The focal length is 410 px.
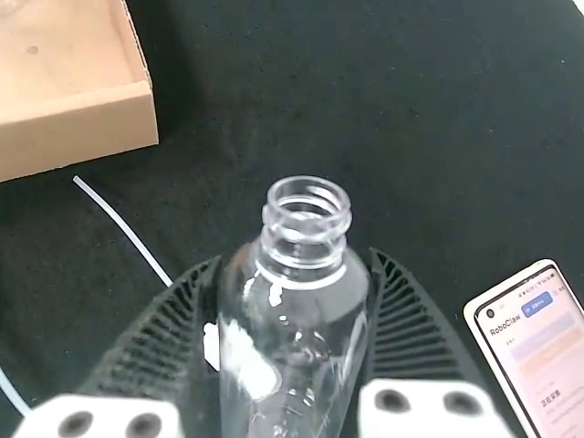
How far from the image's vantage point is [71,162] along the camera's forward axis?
0.21 metres

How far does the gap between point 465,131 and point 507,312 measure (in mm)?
117

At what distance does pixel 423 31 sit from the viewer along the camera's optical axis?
294 millimetres

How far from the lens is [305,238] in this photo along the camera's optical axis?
0.10 meters

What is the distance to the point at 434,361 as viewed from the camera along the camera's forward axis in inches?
3.50

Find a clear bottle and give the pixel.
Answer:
(306,275)

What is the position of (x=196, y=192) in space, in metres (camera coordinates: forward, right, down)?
(0.227, -0.049, -0.012)

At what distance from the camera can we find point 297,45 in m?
0.27

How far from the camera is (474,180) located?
0.877ft

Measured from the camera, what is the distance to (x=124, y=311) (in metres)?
0.20

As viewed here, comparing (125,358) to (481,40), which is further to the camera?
(481,40)

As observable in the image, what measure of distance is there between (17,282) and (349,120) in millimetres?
199

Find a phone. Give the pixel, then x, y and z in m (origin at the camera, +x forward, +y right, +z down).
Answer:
(534, 338), at (0.239, 0.142, 0.072)

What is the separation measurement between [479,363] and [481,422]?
17.8 centimetres

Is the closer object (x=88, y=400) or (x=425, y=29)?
(x=88, y=400)

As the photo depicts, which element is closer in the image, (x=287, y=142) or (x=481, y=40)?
(x=287, y=142)

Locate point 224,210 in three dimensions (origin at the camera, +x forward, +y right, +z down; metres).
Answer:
(0.227, -0.034, -0.002)

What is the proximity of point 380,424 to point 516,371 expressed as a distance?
0.654 ft

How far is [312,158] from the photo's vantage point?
247 millimetres
